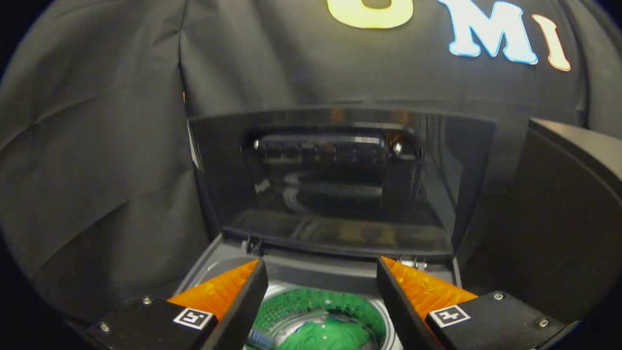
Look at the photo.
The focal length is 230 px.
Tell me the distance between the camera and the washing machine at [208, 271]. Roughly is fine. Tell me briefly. It's 274 millimeters away.
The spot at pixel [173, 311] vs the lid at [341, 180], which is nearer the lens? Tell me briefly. The spot at pixel [173, 311], I think.
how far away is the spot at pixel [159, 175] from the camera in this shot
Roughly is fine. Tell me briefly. Estimated at 578 millimeters.
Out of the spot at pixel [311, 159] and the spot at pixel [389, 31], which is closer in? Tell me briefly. Should be the spot at pixel [311, 159].
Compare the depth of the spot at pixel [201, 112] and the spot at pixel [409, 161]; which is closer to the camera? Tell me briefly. The spot at pixel [409, 161] is the nearer one.
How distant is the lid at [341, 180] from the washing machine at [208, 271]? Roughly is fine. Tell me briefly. Around 234 millimeters.
